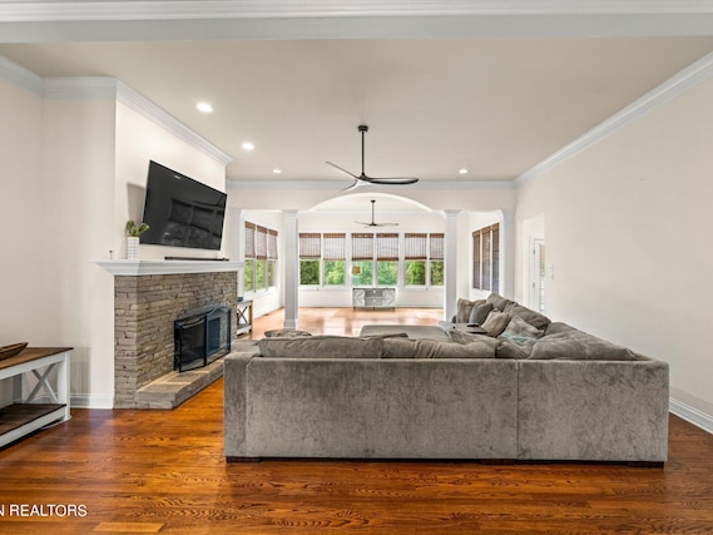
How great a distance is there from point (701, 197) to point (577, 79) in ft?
4.67

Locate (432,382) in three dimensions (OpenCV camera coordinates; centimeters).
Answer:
(52, 78, 265)

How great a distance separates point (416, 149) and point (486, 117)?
1.37m

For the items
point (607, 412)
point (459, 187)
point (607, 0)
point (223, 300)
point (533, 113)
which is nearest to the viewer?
point (607, 0)

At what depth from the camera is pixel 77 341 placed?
3.78 metres

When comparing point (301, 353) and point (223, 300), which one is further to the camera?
point (223, 300)

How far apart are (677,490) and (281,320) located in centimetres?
838

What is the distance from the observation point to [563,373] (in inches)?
101

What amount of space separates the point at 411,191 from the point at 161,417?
578 centimetres

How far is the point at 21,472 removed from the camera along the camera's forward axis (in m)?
2.65

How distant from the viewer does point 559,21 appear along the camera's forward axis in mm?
1807

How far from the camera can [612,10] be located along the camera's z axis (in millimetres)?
1736

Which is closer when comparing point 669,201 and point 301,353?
point 301,353

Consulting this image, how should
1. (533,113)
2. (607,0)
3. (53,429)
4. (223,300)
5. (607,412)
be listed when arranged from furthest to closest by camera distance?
1. (223,300)
2. (533,113)
3. (53,429)
4. (607,412)
5. (607,0)

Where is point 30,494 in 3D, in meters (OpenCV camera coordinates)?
(-1.91, 1.33, 2.41)

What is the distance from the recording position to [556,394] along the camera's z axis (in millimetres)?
2568

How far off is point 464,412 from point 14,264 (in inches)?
152

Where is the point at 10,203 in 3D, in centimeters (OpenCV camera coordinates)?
(-290, -54, 345)

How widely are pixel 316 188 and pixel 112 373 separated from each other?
16.5ft

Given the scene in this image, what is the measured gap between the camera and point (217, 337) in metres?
5.40

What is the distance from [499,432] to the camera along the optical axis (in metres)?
2.61

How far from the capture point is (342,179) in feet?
25.0

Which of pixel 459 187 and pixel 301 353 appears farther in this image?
pixel 459 187
